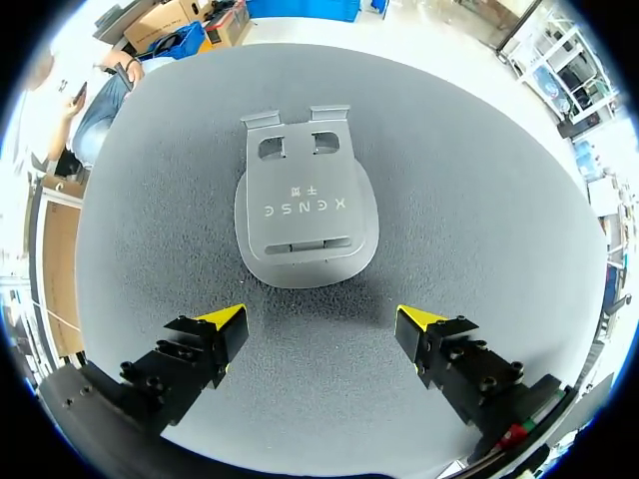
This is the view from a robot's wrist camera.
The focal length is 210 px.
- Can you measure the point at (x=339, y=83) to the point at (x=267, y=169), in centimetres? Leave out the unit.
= 9.5
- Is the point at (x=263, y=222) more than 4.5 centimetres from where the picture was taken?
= Yes.
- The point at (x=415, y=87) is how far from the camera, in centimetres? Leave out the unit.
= 13.3
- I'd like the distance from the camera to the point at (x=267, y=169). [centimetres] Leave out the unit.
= 10.4
